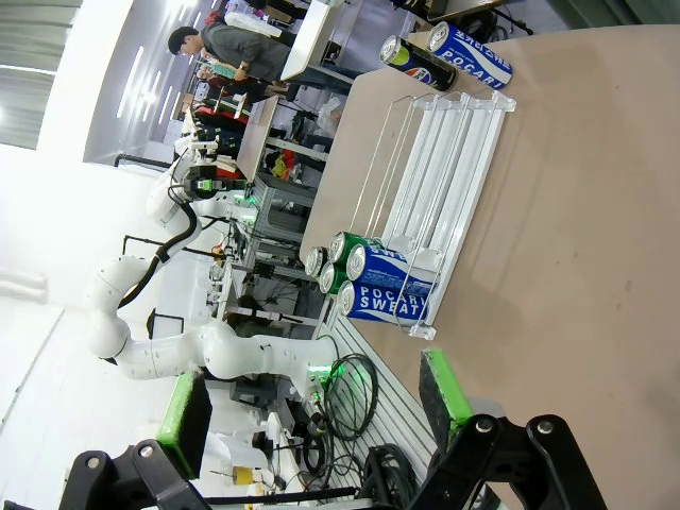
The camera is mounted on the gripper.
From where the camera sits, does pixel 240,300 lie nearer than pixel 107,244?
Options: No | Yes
Yes
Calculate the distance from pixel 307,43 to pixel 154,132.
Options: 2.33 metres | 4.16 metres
4.16 metres
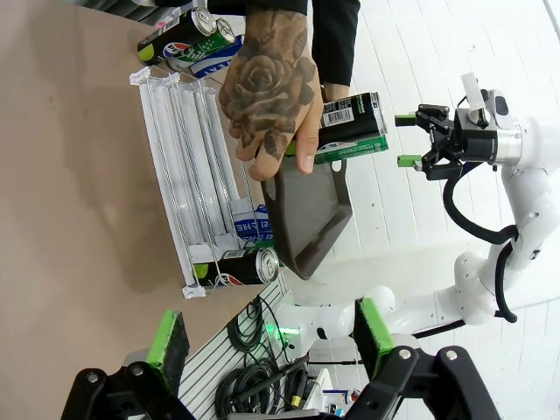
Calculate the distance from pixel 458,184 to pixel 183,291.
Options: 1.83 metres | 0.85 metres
1.83 metres
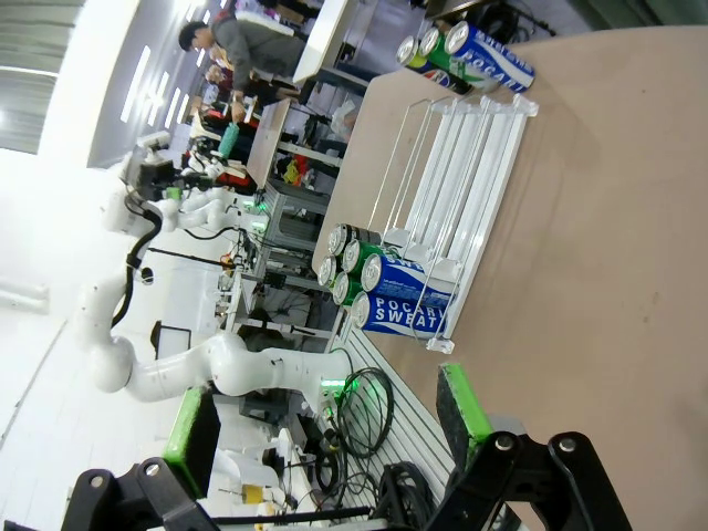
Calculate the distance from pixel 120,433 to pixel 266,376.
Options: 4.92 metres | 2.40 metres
2.40 metres
